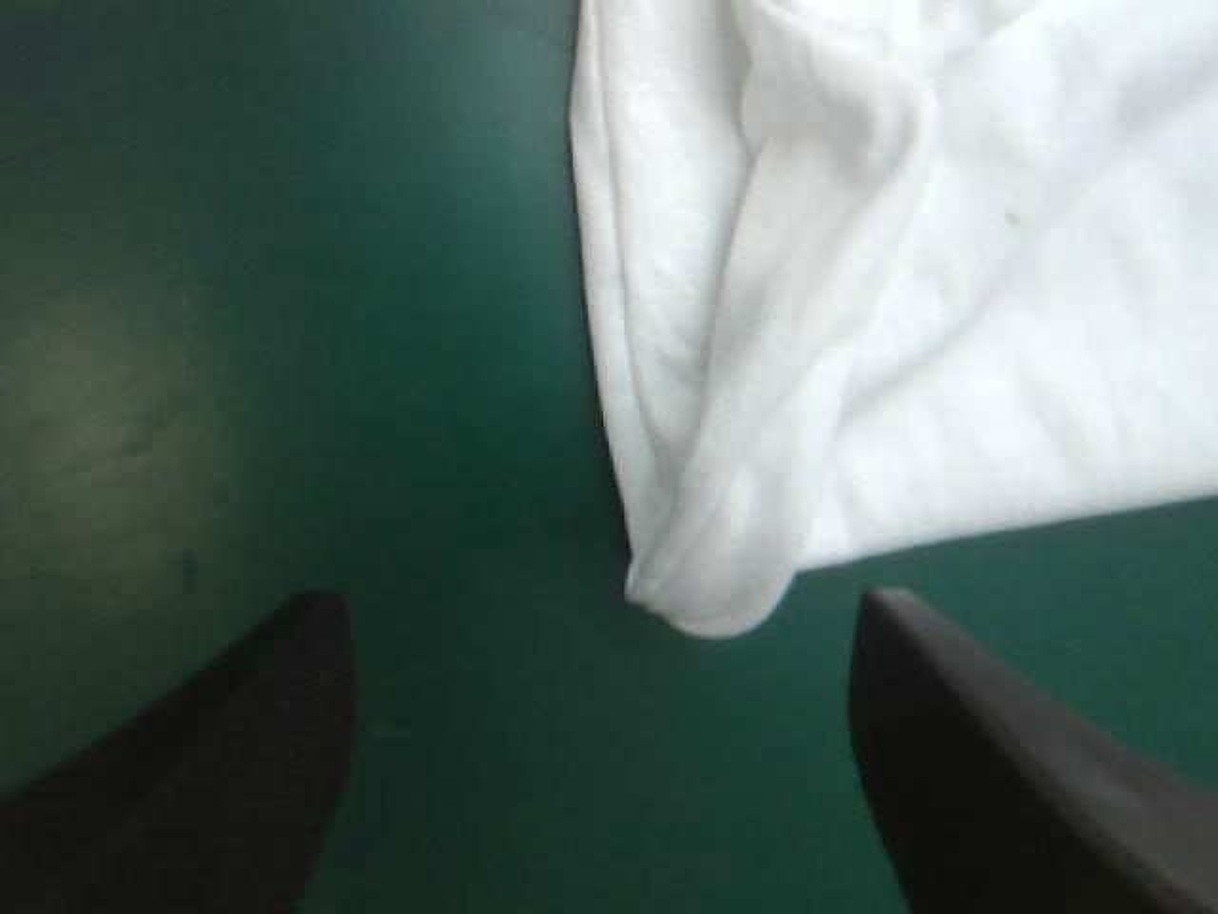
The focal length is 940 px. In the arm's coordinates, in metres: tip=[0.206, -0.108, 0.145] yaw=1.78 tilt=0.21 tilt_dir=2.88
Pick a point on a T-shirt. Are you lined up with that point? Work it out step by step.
T-shirt: at (705, 595)
Where the gripper would land: (575, 513)
Gap right in the image ~ 0.021 m
Gap up in the image ~ -0.011 m
Image right, in the arm's axes = (cos(yaw), sin(yaw)) = (cos(1.78), sin(1.78)) = (-0.208, 0.978)
Image up, in the arm's axes = (-sin(yaw), cos(yaw)) = (-0.978, -0.208)
Move = gap right * image right + gap up * image up = 0.021 * (-0.208, 0.978) + (-0.011) * (-0.978, -0.208) = (0.006, 0.023) m
New position = tip + move = (0.206, -0.108) + (0.006, 0.023) = (0.212, -0.085) m
Length of the move = sqrt(0.006**2 + 0.023**2) = 0.024 m
Lined up (within 0.02 m)? 0.024 >= 0.02, so no
